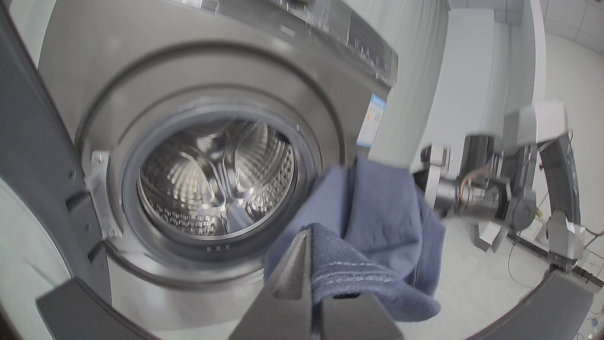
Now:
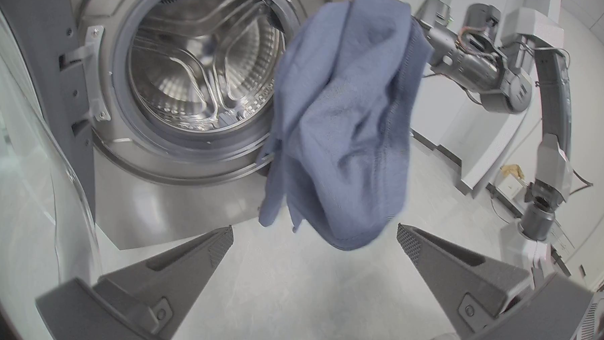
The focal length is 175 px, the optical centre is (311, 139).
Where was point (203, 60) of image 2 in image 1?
[212, 155]
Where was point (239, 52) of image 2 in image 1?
[248, 142]
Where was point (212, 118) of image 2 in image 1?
[221, 208]
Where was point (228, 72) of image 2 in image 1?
[237, 163]
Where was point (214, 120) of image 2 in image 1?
[222, 210]
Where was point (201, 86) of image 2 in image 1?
[210, 179]
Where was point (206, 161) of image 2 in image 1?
[217, 271]
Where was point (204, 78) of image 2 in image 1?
[213, 172]
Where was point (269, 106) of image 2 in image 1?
[278, 213]
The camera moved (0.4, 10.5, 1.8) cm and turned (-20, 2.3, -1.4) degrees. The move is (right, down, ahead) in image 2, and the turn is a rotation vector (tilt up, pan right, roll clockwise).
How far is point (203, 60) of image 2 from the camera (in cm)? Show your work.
Same point in image 1: (212, 155)
Lens distortion: too large to triangulate
Depth ~ 43.5 cm
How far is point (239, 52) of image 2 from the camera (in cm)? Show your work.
Same point in image 1: (248, 142)
Lens distortion: too large to triangulate
Depth ~ 50.3 cm
